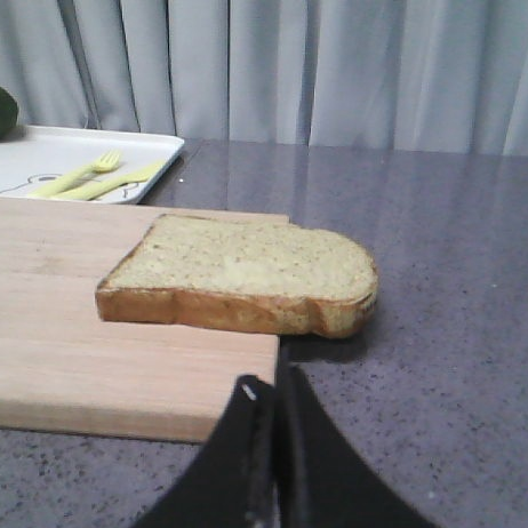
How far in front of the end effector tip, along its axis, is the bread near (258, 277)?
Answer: Roughly 17.6cm.
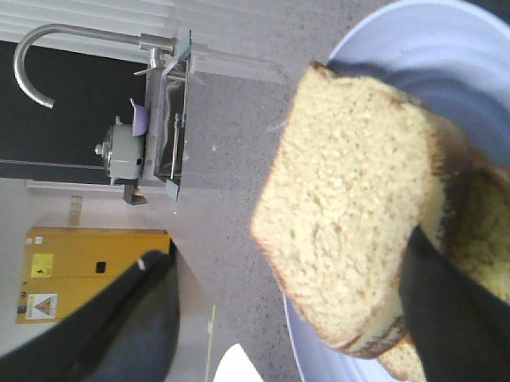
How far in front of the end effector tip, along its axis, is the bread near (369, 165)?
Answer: Roughly 7.3cm.
